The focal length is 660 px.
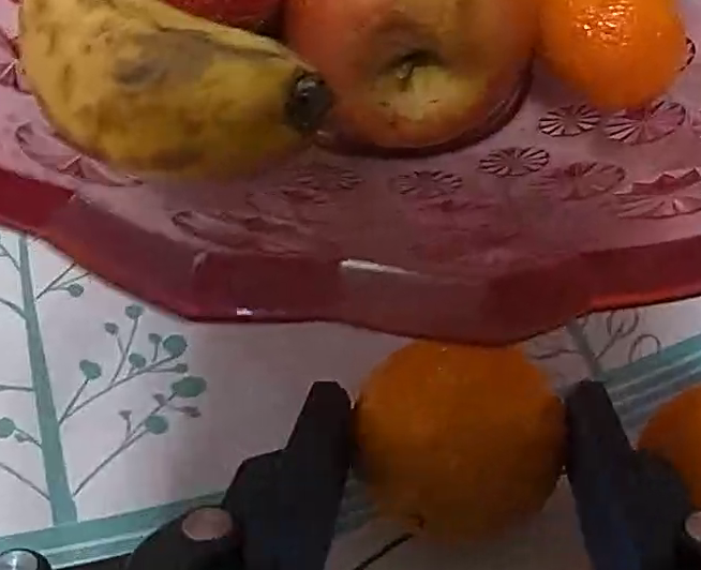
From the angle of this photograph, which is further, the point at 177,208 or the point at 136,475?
the point at 136,475

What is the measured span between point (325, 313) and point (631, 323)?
0.107 meters

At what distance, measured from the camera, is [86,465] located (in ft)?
0.445

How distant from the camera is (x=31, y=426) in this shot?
0.140 metres

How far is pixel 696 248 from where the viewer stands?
0.086 meters

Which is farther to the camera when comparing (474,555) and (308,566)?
(474,555)

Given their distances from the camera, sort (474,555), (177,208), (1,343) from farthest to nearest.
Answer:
(1,343) > (474,555) > (177,208)

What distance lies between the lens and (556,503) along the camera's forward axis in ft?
0.438

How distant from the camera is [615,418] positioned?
102 mm

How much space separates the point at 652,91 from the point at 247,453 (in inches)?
5.17

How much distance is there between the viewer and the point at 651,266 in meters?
0.085

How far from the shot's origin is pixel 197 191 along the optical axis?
10.5 cm

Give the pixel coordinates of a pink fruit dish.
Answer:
(666, 195)

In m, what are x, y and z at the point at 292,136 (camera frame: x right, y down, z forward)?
(-0.009, -0.022, 0.099)

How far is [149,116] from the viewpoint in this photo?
0.099 m

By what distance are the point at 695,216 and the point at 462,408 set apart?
5.1 cm

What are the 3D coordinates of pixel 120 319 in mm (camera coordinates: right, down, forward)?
(-57, 9, 155)

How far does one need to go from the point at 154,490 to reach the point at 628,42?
0.152 metres
